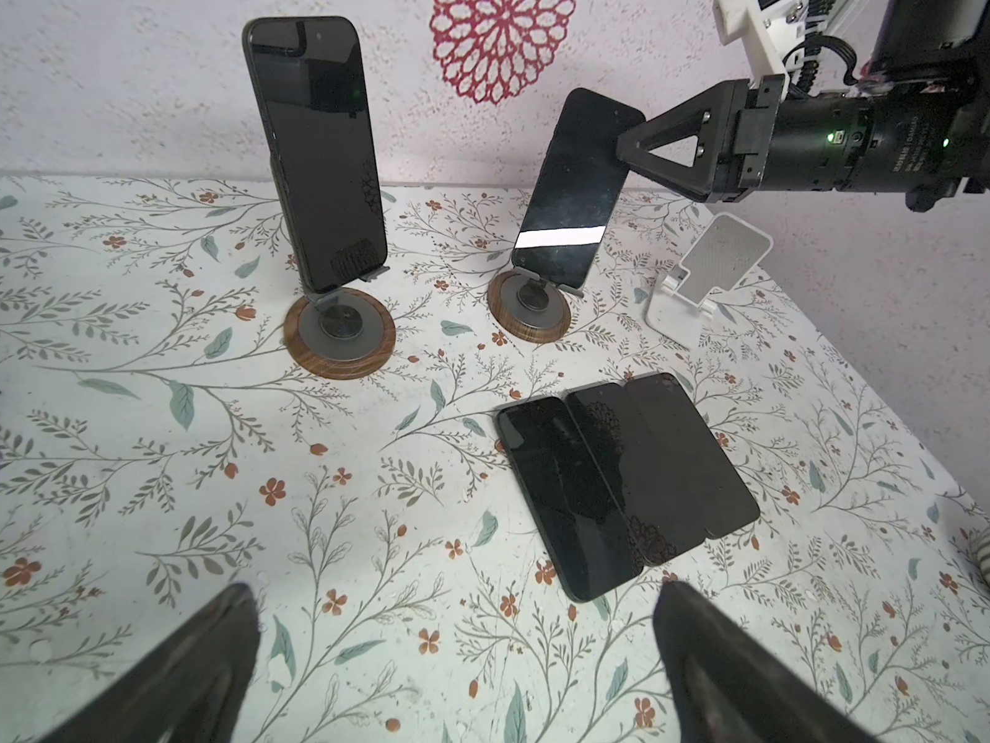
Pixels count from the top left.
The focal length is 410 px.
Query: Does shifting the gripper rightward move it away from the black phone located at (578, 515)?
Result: no
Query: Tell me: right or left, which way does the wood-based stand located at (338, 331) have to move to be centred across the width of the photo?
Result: right
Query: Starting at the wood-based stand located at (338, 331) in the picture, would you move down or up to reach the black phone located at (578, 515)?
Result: down
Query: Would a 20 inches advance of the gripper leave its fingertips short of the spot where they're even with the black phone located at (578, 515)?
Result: no
